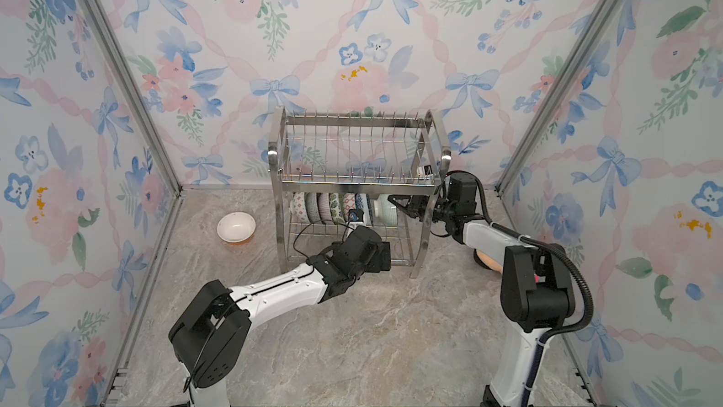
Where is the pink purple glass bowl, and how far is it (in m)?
(325, 215), 1.025 m
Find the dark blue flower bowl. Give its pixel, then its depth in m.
(313, 208), 1.022 m
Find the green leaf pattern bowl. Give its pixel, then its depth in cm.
(335, 203), 101.9 cm
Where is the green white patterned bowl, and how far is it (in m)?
(300, 214), 1.025 m
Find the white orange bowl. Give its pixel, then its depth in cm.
(238, 228), 108.4 cm
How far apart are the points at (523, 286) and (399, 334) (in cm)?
40.7
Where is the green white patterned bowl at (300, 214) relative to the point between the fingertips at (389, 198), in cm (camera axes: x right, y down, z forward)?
-25.3, 4.4, 7.4
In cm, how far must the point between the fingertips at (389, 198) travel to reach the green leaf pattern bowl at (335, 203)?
16.3
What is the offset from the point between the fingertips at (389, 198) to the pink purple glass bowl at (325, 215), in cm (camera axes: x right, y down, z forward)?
-17.6, 4.7, 7.4
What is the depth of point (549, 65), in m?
0.927
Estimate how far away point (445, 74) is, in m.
0.956
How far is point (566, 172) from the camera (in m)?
0.944
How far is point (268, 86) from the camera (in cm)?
98.4
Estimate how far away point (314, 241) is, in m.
1.082
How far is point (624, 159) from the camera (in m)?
0.773
